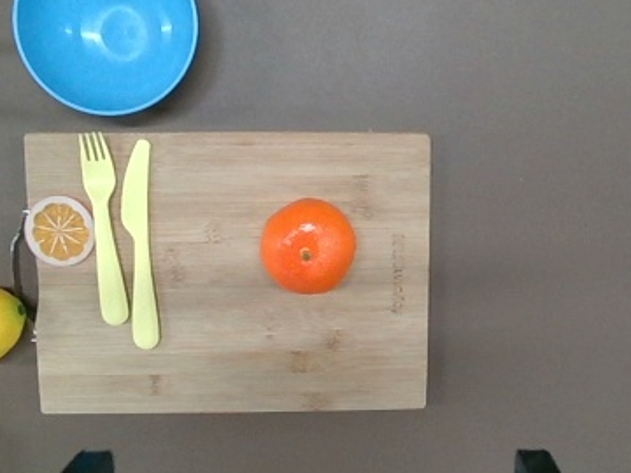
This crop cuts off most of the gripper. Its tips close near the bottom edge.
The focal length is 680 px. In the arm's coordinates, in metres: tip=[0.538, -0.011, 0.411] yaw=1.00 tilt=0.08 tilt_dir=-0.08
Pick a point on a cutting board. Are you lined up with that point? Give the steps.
Cutting board: pixel (246, 345)
Going straight down, the gripper lands at: (329, 218)
Gap right in the image ≈ -0.074 m
Gap up in the image ≈ -0.116 m
Image right, in the arm's axes = (cos(yaw), sin(yaw)) = (cos(1.00), sin(1.00)) = (0.540, 0.841)
Image up, in the arm's axes = (-sin(yaw), cos(yaw)) = (-0.841, 0.540)
Move = gap right × image right + gap up × image up = -0.074 × (0.540, 0.841) + (-0.116) × (-0.841, 0.540) = (0.058, -0.125) m
New position = tip + move = (0.538, -0.011) + (0.058, -0.125) = (0.596, -0.136) m
Distance to move = √(0.058² + (-0.125)²) = 0.138 m
Lined up (within 0.02 m)? 0.138 ≥ 0.02, so no
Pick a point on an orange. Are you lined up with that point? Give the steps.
Orange: pixel (309, 244)
Going straight down, the gripper lands at: (329, 218)
Gap right in the image ≈ -0.016 m
Gap up in the image ≈ -0.018 m
Image right, in the arm's axes = (cos(yaw), sin(yaw)) = (cos(1.00), sin(1.00)) = (0.540, 0.841)
Image up, in the arm's axes = (-sin(yaw), cos(yaw)) = (-0.841, 0.540)
Move = gap right × image right + gap up × image up = -0.016 × (0.540, 0.841) + (-0.018) × (-0.841, 0.540) = (0.006, -0.023) m
New position = tip + move = (0.538, -0.011) + (0.006, -0.023) = (0.544, -0.034) m
Distance to move = √(0.006² + (-0.023)²) = 0.024 m
Lined up (within 0.02 m)? 0.024 ≥ 0.02, so no
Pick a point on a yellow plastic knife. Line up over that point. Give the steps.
Yellow plastic knife: pixel (134, 202)
Going straight down, the gripper lands at: (329, 218)
Gap right in the image ≈ -0.159 m
Gap up in the image ≈ 0.009 m
Image right, in the arm's axes = (cos(yaw), sin(yaw)) = (cos(1.00), sin(1.00)) = (0.540, 0.841)
Image up, in the arm's axes = (-sin(yaw), cos(yaw)) = (-0.841, 0.540)
Move = gap right × image right + gap up × image up = -0.159 × (0.540, 0.841) + 0.009 × (-0.841, 0.540) = (-0.093, -0.129) m
New position = tip + move = (0.538, -0.011) + (-0.093, -0.129) = (0.445, -0.140) m
Distance to move = √((-0.093)² + (-0.129)²) = 0.159 m
Lined up already (within 0.02 m)? 0.159 ≥ 0.02, so no
